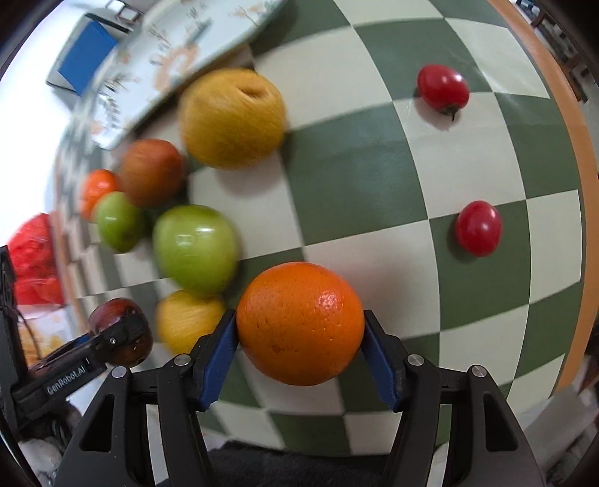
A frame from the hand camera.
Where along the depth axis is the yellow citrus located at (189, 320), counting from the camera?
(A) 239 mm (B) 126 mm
B
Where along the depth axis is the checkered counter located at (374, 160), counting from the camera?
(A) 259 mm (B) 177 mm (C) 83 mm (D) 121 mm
D
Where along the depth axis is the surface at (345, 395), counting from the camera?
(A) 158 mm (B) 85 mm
A
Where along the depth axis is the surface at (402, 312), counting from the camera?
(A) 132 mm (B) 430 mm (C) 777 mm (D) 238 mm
A
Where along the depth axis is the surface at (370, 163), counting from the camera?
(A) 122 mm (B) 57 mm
A
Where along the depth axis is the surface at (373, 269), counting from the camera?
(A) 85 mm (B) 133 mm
B
